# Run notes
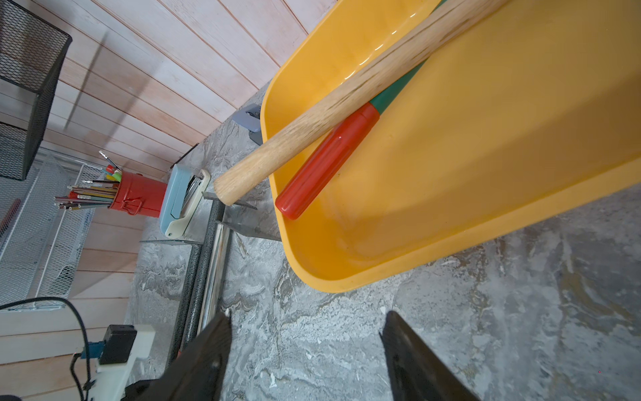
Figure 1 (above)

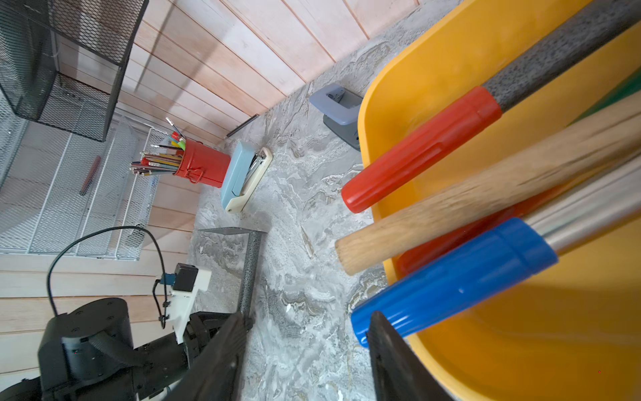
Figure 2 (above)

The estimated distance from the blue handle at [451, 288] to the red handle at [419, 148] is 8.2 cm.
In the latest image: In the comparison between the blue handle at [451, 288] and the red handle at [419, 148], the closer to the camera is the blue handle.
